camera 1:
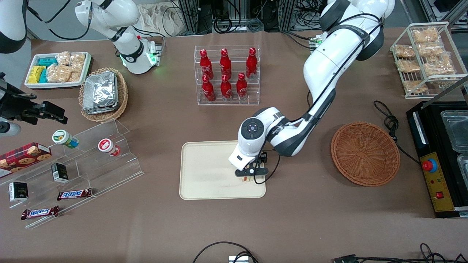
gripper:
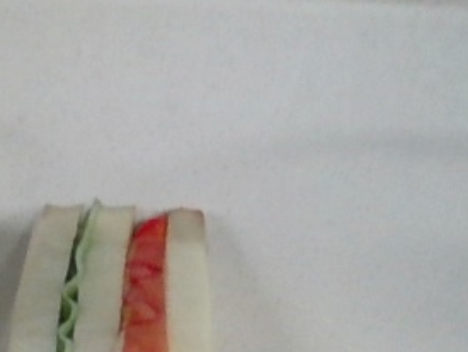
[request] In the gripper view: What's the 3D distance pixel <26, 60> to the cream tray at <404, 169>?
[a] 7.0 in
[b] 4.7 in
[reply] b
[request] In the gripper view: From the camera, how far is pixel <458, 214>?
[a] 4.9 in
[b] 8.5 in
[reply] b
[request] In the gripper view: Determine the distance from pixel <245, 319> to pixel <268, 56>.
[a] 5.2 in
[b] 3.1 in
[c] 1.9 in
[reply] b
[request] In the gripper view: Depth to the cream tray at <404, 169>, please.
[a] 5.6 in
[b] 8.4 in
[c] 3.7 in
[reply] b
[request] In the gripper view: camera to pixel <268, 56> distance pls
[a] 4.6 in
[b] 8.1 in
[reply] b
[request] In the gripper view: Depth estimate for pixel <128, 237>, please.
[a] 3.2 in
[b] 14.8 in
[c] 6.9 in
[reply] c
